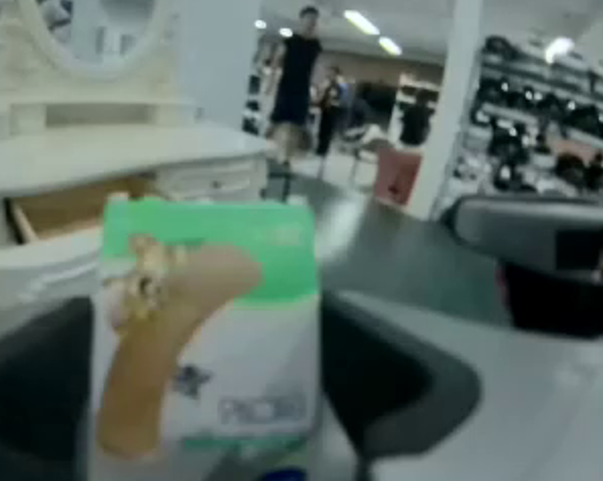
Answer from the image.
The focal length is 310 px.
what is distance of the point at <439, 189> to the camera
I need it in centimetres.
It's about 273.6 centimeters away.

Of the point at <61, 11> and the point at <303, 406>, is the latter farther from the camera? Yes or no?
no

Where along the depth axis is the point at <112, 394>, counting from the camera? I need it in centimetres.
7.7 centimeters from the camera.

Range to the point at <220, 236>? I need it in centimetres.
The depth is 8.9 centimeters.

